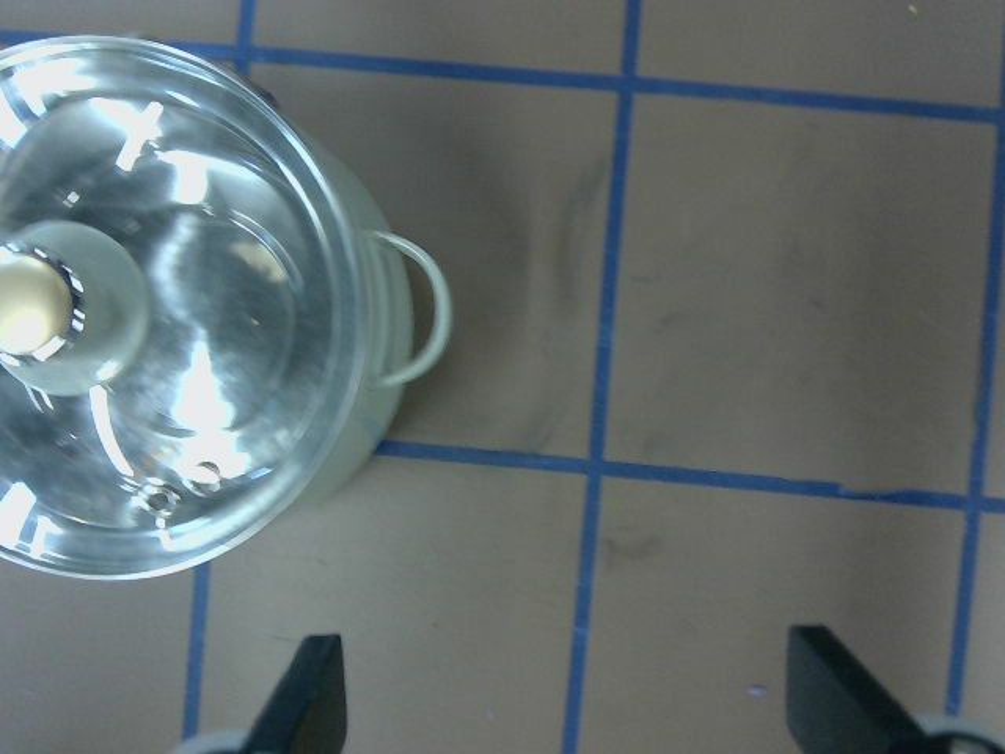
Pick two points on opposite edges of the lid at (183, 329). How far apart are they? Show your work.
True size ≈ 23.2 cm
Endpoints: (183, 52), (183, 566)
Size in the image = 566 - 52 = 514 px
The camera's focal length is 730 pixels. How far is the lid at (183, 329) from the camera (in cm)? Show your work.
Depth = focal length * true size / size in the image = 730 * 23.2 / 514 = 32.9 cm
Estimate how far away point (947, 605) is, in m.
0.46
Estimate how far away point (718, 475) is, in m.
0.46
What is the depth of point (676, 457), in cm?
46.0
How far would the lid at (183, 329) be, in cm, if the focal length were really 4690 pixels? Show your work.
Depth = focal length * true size / size in the image = 4690 * 23.2 / 514 = 211.7 cm
